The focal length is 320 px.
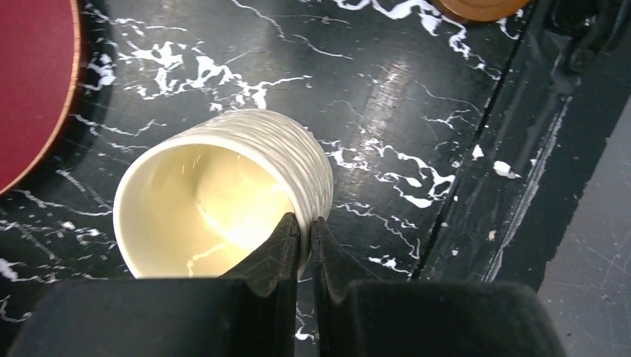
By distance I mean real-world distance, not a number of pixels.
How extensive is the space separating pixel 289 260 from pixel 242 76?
0.219m

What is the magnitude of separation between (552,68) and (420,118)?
0.435 feet

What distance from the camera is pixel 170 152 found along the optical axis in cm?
15.1

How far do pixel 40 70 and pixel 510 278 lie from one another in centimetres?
45.6

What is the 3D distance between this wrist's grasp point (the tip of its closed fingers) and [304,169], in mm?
25

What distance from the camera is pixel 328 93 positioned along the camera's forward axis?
0.279 m

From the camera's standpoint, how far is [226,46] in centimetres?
26.9

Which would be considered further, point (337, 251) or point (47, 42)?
point (47, 42)

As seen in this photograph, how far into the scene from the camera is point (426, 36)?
10.98 inches

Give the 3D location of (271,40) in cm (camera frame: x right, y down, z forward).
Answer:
(-3.2, -11.9, 27.1)

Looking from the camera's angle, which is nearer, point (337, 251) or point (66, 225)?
point (337, 251)

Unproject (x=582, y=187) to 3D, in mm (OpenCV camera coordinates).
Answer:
(262, 6, 305)

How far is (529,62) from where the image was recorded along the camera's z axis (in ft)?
0.952

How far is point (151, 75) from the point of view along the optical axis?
0.267 metres

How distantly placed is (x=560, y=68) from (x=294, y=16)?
0.810 ft

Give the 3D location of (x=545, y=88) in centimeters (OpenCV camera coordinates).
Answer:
(21.7, -8.6, 29.4)

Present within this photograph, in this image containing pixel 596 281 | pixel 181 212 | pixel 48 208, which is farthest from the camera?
pixel 596 281

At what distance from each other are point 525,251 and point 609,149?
0.125m

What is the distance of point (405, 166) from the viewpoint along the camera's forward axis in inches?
11.49

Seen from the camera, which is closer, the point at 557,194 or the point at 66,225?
the point at 66,225

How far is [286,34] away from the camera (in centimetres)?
27.1

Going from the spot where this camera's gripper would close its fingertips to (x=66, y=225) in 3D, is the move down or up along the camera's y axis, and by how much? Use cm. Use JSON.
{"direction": "down", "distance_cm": 2.1}

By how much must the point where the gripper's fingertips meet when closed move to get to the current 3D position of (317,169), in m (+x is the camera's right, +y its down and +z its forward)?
(0.007, -0.024, 0.029)

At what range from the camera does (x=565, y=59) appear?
0.291 m

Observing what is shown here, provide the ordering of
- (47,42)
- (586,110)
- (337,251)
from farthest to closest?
(586,110) → (47,42) → (337,251)

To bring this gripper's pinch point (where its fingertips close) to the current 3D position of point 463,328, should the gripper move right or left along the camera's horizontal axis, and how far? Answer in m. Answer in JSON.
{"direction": "right", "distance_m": 0.017}

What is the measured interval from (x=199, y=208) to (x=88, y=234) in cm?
16.4
